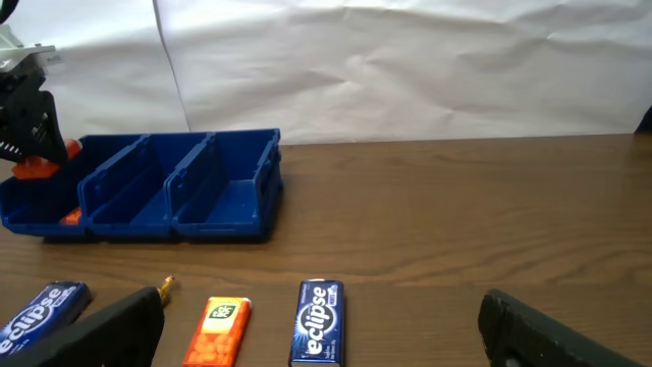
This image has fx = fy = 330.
Lateral offset direction of the blue pack at [53, 310] relative to the TCP: left or right? Return JSON.
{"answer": "left"}
Is the orange box at [216, 341] still farther away than 20 cm along the line the tool tip is pointing? Return JSON.
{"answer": false}
From the hand camera, give the blue pack at [53, 310]'s vertical offset from the gripper centerline. I need it in centimeters. A rough figure will do. Return JSON. Use signs: + is down.
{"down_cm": 15}
The orange box at [216, 341] sits on which side of the fingers, left or right? Return JSON.
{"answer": "left"}
